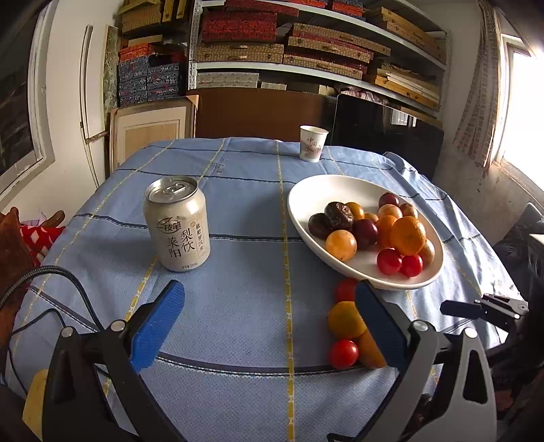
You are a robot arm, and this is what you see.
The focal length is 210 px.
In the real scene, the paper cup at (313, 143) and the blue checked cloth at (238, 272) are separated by 385 millimeters, point to point.
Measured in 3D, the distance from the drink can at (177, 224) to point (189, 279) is 69 millimeters.
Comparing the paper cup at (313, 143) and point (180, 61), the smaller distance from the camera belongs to the paper cup at (313, 143).
